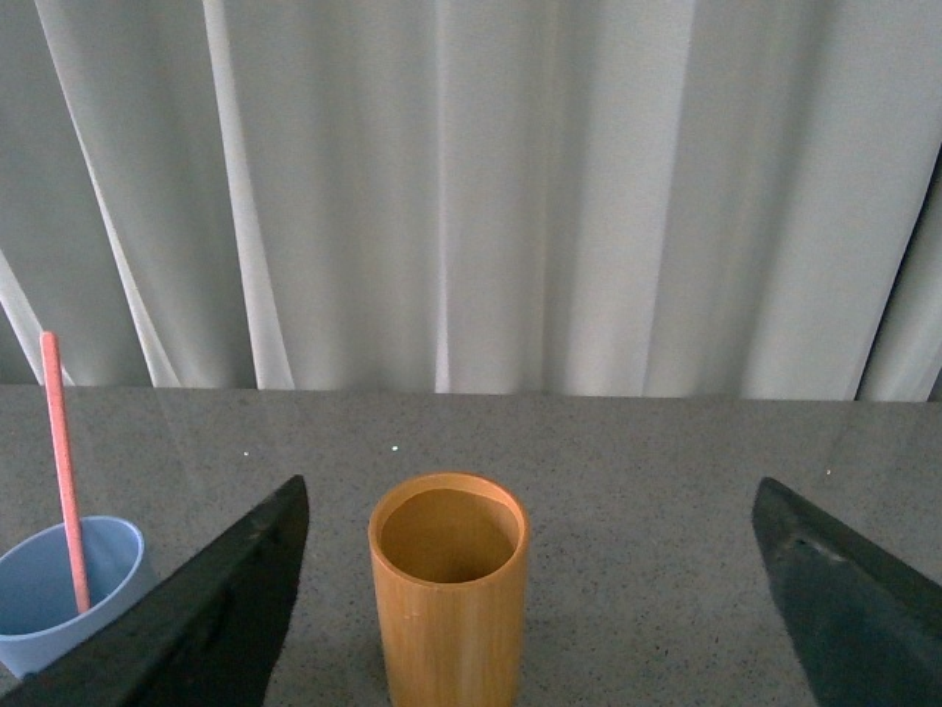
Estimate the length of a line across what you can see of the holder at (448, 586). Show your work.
Physical size ≈ 7.5 cm
Edges: (376, 589), (524, 589)
Size in the image = 524 - 376 = 148 px
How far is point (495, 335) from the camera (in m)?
0.622
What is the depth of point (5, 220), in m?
0.577
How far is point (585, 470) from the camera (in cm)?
54.2
